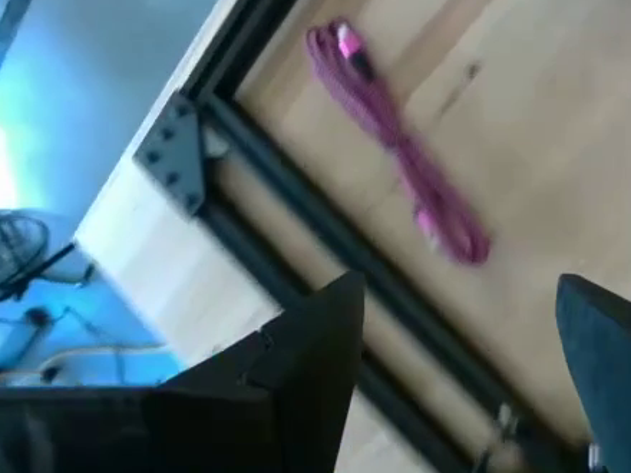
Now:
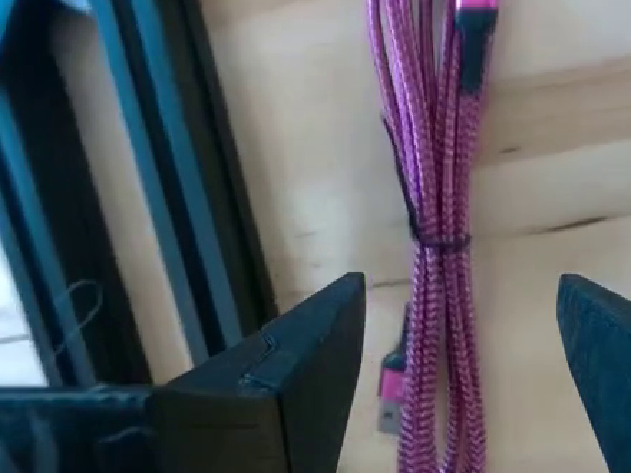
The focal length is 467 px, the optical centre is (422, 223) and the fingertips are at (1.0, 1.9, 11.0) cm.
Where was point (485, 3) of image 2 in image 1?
[356, 48]
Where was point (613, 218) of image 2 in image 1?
[462, 90]
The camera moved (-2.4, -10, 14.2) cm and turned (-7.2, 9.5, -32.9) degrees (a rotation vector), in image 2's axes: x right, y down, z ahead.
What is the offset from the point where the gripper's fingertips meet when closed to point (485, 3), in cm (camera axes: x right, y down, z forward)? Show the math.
Same point in image 1: (356, 48)
Lens distortion: small
With the camera's turn undone = (356, 48) rotated by (7.2, -9.5, 32.9) degrees = (406, -55)
Disparity in x = 406 - 485 = -79 px
Pixels from centre = 406 - 422 = -16 px
Depth = (focal length * move right - pixels from centre * move ahead) / disparity = (467 * (-2.4) - (-16) * 14.2) / (-79) = (-1120.8 - (-227.2)) / (-79) = -893.6 / (-79) = 11.3 cm
Right of the camera = (x - centre x) * depth / focal length = (485 - 422) * 11.3 / 467 = 1.5 cm
Down from the camera = (y - centre y) * depth / focal length = (3 - 223) * 11.3 / 467 = -5.3 cm
From the fingertips = (right, down, depth) - fingertips = (1.5, -5.3, 11.3) - (1.0, 1.9, 11.0) = (0.5, -7.2, 0.3) cm
Would the fingertips close on that exact spot? no
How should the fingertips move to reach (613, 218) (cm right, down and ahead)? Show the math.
Same point in image 1: (462, 90)
Lens distortion: small
With the camera's turn undone = (462, 90) rotated by (7.2, -9.5, 32.9) degrees = (473, 53)
Disparity in y = 53 - 218 = -165 px
Pixels from centre = 53 - 223 = -170 px
Depth = (focal length * move down - pixels from centre * move ahead) / disparity = (467 * (-10) - (-170) * 14.2) / (-165) = (-4670 - (-2414)) / (-165) = -2256 / (-165) = 13.7 cm
Right of the camera = (x - centre x) * depth / focal length = (613 - 422) * 13.7 / 467 = 5.6 cm
Down from the camera = (y - centre y) * depth / focal length = (218 - 223) * 13.7 / 467 = -0.1 cm
From the fingertips = (right, down, depth) - fingertips = (5.6, -0.1, 13.7) - (1.0, 1.9, 11.0) = (4.6, -2.0, 2.7) cm
Would the fingertips close on that exact spot? no
